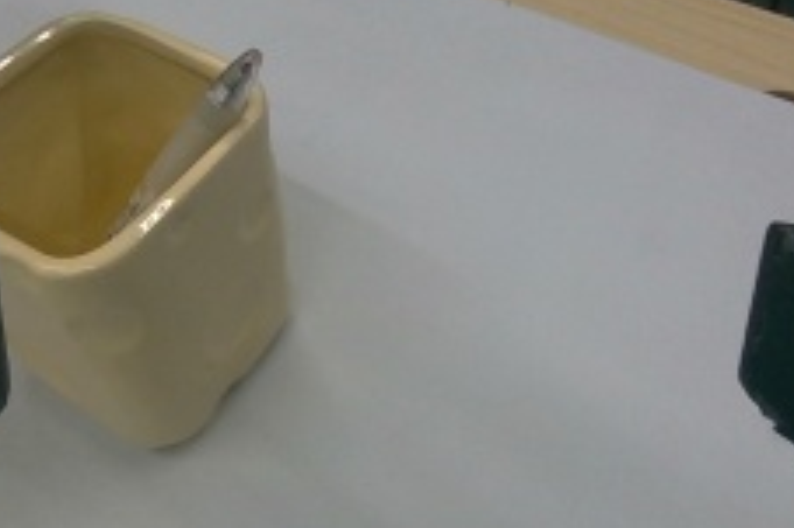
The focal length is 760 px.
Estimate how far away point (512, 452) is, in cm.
24.7
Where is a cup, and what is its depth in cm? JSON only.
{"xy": [138, 291], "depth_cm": 18.4}
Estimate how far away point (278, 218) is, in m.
0.235
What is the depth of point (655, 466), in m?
0.240
